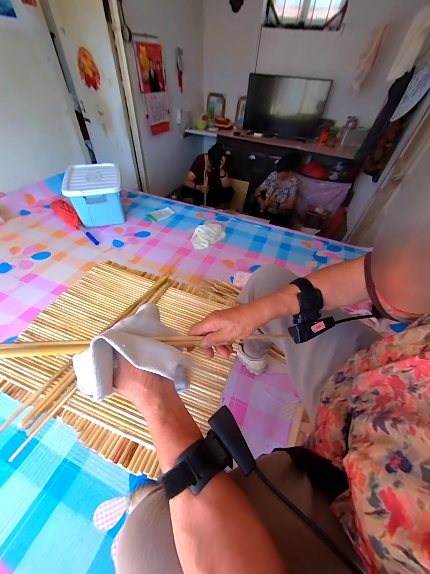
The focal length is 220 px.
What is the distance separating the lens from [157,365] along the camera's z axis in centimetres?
28.2

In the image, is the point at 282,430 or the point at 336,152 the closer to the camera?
the point at 282,430

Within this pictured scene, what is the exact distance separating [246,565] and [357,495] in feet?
0.38

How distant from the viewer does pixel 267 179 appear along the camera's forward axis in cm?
214.0

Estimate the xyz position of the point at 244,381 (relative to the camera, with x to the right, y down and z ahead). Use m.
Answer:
(0.101, 0.324, 0.737)

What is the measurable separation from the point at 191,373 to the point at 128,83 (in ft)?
7.27

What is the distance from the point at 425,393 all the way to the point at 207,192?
2256mm

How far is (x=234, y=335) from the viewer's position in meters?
0.33

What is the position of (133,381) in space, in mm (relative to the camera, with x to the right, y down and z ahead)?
(-102, 118, 270)

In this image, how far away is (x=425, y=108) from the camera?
1.18 metres

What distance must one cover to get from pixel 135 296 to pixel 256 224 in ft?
3.24

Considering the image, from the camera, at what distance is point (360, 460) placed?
8.51 inches

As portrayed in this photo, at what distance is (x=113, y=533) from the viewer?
489 millimetres

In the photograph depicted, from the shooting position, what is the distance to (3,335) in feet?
2.56

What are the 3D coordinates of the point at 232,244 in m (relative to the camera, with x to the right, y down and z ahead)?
(0.104, -0.249, 1.252)

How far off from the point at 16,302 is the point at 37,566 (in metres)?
0.81

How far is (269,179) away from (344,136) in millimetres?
694

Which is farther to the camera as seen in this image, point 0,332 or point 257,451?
point 0,332

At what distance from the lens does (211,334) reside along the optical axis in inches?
13.75

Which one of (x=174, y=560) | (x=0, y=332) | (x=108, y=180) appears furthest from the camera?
(x=108, y=180)

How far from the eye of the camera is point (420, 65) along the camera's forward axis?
120.5 centimetres

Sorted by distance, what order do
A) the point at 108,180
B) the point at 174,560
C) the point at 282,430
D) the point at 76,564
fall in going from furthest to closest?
the point at 108,180
the point at 282,430
the point at 76,564
the point at 174,560

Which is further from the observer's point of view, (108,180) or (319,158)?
(319,158)
